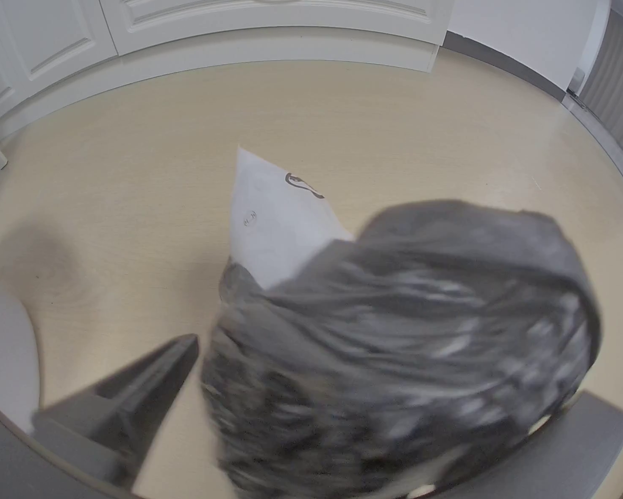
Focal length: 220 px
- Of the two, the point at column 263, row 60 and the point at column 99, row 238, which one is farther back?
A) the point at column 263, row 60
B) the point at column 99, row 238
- A
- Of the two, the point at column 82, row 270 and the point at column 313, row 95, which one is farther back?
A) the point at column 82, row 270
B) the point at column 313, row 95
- B
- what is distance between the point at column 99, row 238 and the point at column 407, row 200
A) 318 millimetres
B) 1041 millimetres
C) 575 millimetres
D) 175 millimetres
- A
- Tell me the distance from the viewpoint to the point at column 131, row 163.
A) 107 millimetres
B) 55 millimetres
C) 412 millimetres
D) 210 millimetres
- D
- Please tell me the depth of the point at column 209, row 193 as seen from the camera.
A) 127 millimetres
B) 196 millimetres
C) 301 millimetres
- B
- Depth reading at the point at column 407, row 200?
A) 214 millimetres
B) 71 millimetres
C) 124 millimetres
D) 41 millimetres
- A
